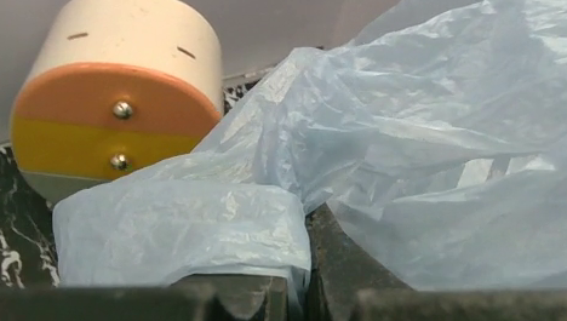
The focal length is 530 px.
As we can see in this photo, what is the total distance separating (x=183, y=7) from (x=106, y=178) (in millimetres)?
226

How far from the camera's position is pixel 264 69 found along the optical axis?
1.022 meters

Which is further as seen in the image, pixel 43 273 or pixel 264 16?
pixel 264 16

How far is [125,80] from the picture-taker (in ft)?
1.731

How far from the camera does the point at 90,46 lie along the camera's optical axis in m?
0.539

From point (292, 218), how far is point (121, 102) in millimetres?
477

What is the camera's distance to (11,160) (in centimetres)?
72.2

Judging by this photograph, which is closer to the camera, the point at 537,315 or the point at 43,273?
the point at 537,315

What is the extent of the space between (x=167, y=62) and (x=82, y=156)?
0.485ft

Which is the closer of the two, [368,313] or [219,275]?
[368,313]

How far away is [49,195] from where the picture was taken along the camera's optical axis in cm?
63.1

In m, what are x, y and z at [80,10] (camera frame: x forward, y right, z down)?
(0.601, -0.232, -0.173)

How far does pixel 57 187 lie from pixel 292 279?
595 millimetres

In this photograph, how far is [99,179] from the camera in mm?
617

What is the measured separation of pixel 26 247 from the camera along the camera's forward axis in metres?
0.642

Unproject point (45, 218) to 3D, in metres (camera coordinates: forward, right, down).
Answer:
(0.676, -0.299, 0.073)

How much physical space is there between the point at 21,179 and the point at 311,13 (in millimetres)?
593

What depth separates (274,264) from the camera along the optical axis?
0.090 m

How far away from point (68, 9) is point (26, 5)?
0.071 metres

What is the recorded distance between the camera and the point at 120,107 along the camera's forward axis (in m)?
0.538

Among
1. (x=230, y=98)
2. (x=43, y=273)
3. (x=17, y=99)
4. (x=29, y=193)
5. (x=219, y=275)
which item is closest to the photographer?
(x=219, y=275)

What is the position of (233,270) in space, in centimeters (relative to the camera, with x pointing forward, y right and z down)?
(8.8, -0.8, 1.8)

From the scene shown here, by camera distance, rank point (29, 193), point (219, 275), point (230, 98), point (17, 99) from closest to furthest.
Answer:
point (219, 275)
point (17, 99)
point (29, 193)
point (230, 98)
